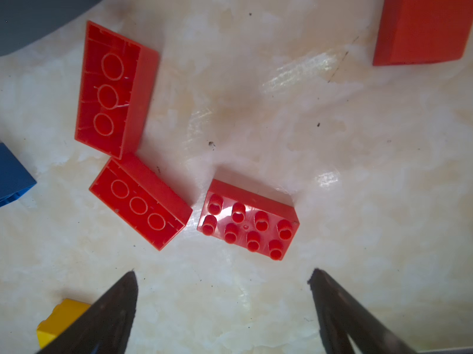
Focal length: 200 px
Moving the yellow lego @ (66, 312) and the small red lego @ (127, 186) only sideways so that one eclipses the other as seen from the camera, which gets eclipsed, the yellow lego @ (66, 312) or the small red lego @ (127, 186)? Return JSON.
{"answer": "the yellow lego"}
If the gripper's lateral error is its position minus the small red lego @ (127, 186)'s, with rightward positive in the camera view, is that error negative or positive? Return JSON.
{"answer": "positive"}
Comparing closeness to the camera, which of these claims is a mistake: the small red lego @ (127, 186) is nearer or the yellow lego @ (66, 312) is nearer? Return JSON.
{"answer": "the yellow lego is nearer"}
